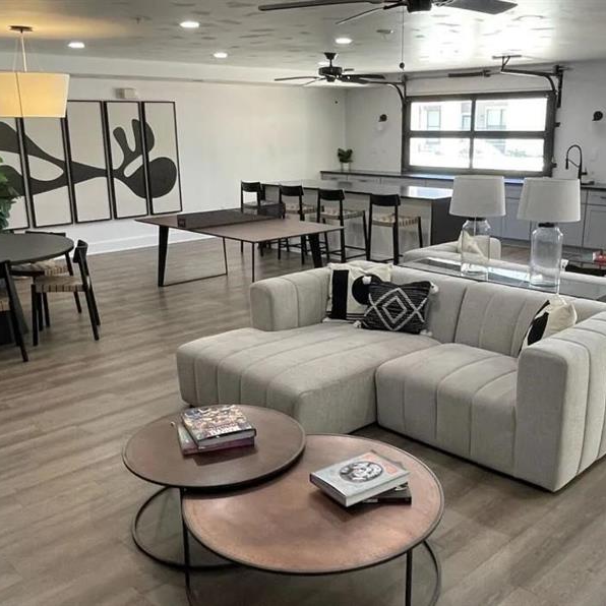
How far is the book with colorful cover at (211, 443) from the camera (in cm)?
243.6
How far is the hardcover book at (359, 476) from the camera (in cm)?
215.6
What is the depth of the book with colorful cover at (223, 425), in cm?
251.6
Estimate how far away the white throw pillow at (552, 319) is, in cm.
323.6
